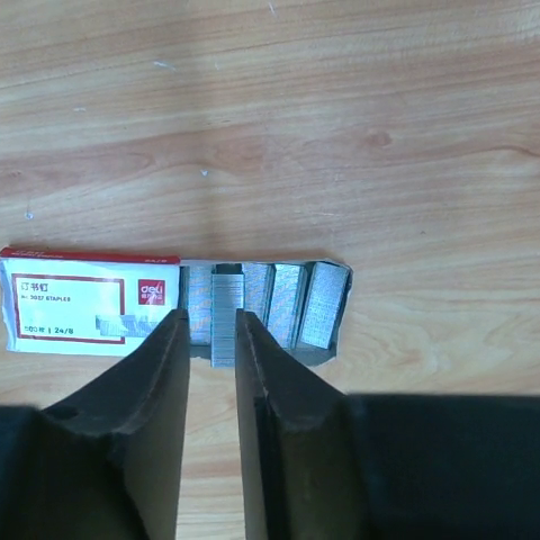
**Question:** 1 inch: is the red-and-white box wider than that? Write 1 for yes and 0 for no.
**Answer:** 1

